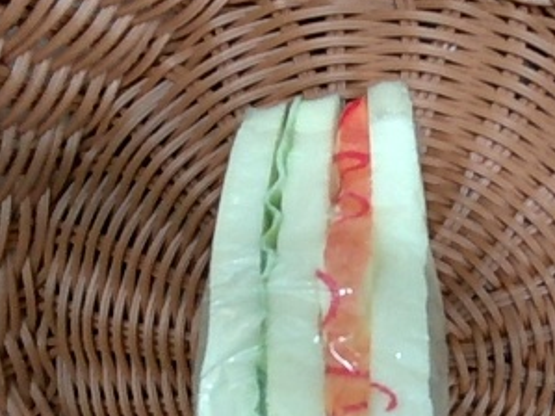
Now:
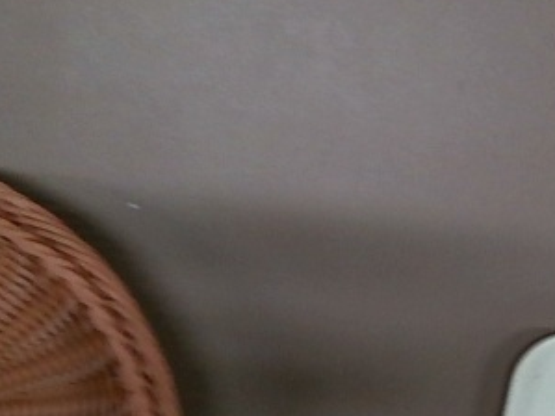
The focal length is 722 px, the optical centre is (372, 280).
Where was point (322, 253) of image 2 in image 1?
out of view
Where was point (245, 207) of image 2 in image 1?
out of view
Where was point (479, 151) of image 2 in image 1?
out of view
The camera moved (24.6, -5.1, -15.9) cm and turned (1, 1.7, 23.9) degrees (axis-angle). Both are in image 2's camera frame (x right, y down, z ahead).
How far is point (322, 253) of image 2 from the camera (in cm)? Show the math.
In image 1: out of view, so can't triangulate
Estimated depth ~ 39.4 cm
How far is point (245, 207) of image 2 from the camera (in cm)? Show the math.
In image 1: out of view, so can't triangulate
Estimated depth ~ 38.6 cm
